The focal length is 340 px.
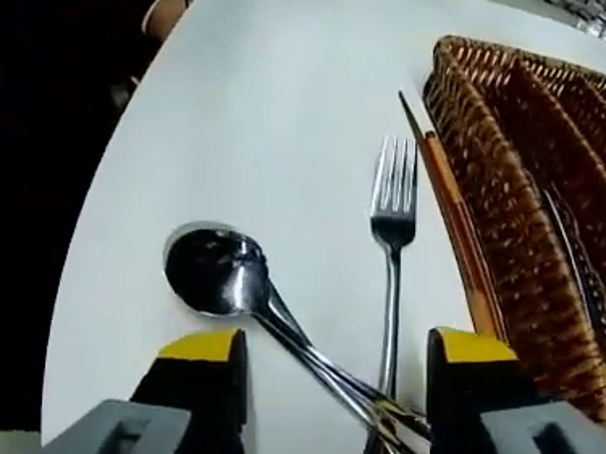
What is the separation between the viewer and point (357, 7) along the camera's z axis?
1.183 feet

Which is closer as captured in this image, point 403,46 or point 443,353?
point 443,353

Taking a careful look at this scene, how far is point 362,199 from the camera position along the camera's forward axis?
0.203m

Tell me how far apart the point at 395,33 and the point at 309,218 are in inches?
10.55

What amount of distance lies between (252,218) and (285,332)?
0.068 m

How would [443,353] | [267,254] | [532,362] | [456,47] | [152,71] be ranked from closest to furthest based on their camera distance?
[443,353]
[532,362]
[267,254]
[456,47]
[152,71]

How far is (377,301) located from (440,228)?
0.200 feet

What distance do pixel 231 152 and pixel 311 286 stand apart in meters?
0.103

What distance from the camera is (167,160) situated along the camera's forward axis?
209 millimetres

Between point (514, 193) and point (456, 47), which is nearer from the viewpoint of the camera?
point (514, 193)

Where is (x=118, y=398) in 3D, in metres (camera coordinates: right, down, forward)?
(-0.090, 0.086, 0.133)

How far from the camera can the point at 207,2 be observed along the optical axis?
1.157 feet

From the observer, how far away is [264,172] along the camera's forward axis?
20.9cm

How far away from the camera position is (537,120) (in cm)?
21.4

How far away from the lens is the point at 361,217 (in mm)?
196

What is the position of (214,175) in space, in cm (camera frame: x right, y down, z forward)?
(-5.5, -3.1, 20.5)

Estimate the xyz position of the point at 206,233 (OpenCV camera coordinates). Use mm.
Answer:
(-46, 4, 158)

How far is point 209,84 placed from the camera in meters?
0.254

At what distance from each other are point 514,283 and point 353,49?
26.0 cm

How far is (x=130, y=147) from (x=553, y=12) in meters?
5.330

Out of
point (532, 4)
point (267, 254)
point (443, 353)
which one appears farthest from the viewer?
point (532, 4)

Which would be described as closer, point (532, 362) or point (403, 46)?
point (532, 362)

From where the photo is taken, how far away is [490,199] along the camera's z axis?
0.170 meters
